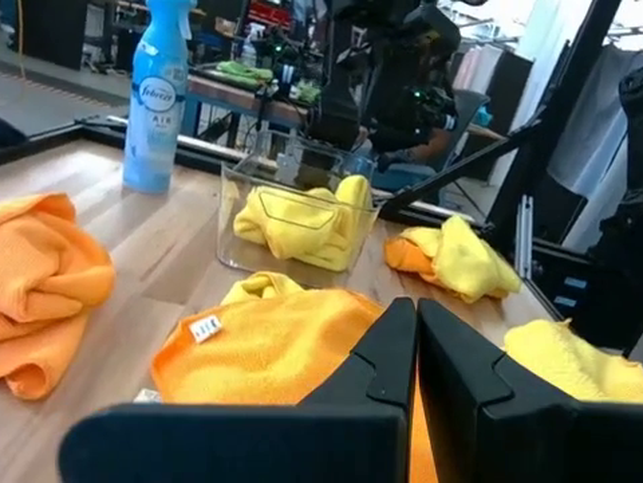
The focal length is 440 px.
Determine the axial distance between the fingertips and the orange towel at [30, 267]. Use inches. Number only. 7
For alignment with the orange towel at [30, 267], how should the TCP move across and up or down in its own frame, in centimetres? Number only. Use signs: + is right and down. [-25, 6]
